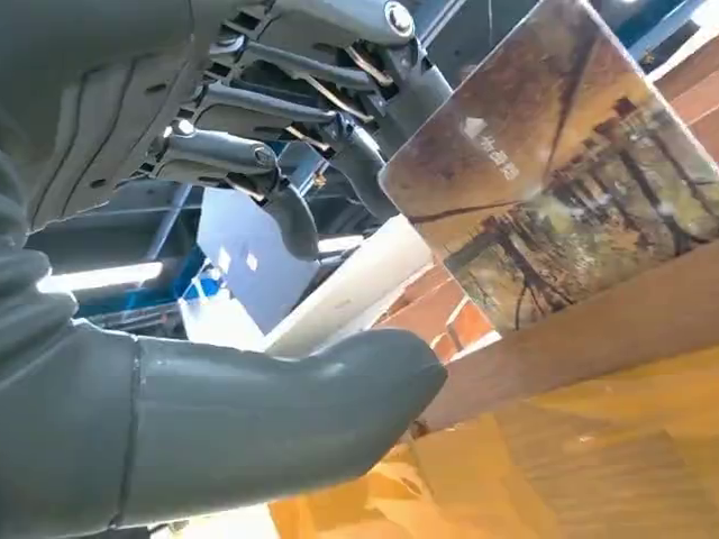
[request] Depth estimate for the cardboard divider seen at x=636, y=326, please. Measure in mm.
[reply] 83mm
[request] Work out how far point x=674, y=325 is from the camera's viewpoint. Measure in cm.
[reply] 7.8cm
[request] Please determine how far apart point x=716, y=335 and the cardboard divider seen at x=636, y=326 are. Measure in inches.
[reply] 0.5in
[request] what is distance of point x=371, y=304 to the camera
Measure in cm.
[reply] 81.5cm
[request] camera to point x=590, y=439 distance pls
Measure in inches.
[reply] 3.6in
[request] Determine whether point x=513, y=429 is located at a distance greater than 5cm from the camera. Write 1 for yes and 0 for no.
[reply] 1
